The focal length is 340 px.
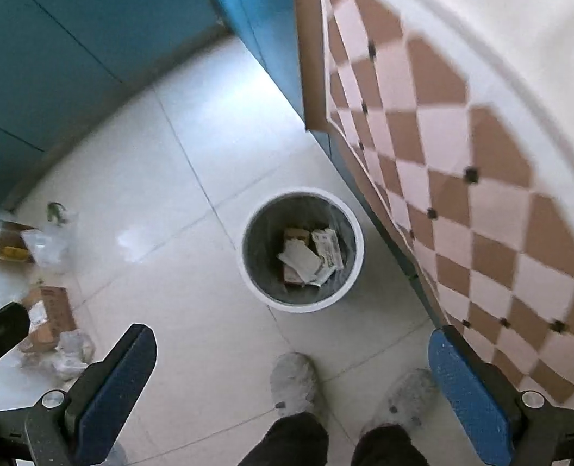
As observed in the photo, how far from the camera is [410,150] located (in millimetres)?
257

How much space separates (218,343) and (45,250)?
2.124ft

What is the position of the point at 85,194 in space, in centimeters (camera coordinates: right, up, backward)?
(-75.3, 14.1, -106.9)

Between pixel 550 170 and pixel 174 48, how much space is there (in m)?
1.191

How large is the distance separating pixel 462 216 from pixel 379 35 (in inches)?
5.90

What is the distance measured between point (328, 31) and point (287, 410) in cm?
81.0

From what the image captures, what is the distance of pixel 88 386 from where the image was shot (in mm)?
69

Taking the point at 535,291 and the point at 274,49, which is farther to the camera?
the point at 274,49

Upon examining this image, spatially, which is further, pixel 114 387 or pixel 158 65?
pixel 158 65

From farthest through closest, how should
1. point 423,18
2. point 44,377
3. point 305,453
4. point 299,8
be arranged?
point 44,377
point 305,453
point 299,8
point 423,18

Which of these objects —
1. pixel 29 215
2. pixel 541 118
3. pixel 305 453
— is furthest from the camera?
pixel 29 215

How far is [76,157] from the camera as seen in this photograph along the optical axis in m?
1.108

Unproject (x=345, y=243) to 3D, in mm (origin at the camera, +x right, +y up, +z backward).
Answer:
(132, -24, -739)

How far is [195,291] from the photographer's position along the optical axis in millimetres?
937

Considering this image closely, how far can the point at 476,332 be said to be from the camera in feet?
1.007

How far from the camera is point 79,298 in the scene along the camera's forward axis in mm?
1005

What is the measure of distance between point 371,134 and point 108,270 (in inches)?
38.99

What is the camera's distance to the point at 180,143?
102.7 cm

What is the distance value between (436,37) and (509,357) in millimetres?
286

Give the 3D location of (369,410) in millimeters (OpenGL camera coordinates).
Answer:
(223, -491, -802)

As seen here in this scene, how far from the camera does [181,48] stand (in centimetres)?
101.4

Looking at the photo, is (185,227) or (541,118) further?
(185,227)

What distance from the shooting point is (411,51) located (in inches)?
6.97
